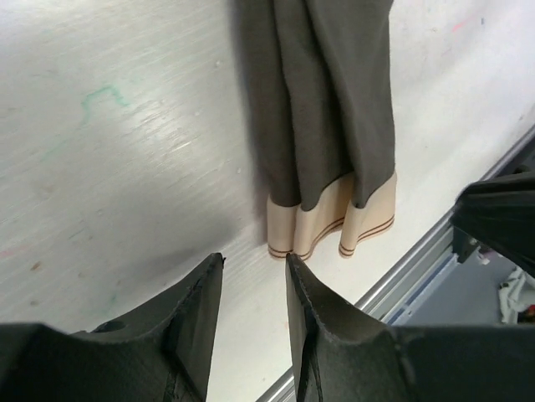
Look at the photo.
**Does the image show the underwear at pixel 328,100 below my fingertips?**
No.

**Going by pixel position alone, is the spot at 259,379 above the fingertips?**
No.

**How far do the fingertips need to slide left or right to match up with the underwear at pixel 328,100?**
Close to 32 mm right.

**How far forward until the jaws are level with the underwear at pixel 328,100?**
46 mm more.

